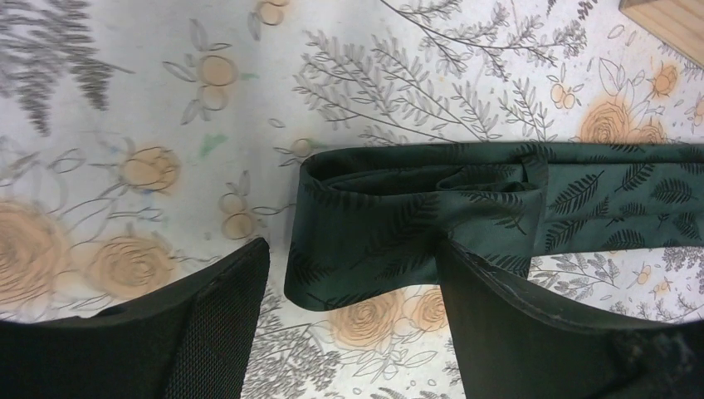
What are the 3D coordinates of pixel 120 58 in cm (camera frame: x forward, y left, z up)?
(12.2, 8.0, 5.0)

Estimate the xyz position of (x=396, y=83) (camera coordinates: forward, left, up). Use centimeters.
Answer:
(15.8, -1.8, 5.3)

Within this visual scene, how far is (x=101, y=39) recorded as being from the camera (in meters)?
0.119

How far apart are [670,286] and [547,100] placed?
203mm

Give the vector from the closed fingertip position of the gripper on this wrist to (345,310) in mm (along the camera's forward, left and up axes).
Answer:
(28, 4, -34)

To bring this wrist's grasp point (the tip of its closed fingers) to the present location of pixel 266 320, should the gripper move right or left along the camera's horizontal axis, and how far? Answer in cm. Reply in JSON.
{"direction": "left", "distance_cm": 4.0}

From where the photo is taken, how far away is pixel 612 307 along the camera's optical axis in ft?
0.834

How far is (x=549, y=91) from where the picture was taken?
0.189 m

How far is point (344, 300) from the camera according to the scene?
15.3 cm

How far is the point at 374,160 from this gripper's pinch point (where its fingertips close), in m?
0.040

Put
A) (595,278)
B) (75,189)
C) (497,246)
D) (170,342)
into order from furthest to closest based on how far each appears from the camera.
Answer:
(595,278), (497,246), (75,189), (170,342)

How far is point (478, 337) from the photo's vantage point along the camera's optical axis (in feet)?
0.337

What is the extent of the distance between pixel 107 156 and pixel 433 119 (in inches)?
5.28

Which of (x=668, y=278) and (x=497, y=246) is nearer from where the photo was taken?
(x=497, y=246)

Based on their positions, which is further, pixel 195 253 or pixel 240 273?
pixel 195 253

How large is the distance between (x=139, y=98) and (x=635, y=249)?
306 mm

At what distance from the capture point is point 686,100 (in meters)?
0.229

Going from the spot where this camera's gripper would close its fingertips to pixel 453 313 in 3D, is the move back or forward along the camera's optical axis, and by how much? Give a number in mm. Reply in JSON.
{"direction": "back", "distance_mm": 20}

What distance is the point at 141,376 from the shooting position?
0.063m

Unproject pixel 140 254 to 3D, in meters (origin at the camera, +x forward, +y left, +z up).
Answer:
(0.139, 0.084, -0.020)

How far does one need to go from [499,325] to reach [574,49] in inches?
6.67

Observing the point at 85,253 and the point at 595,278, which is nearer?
the point at 85,253

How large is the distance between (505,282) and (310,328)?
10.5 centimetres

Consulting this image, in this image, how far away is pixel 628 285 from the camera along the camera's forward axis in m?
0.255

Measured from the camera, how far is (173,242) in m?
0.142

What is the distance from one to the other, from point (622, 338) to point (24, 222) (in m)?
0.169

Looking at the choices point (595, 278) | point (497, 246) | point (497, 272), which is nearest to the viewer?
point (497, 272)
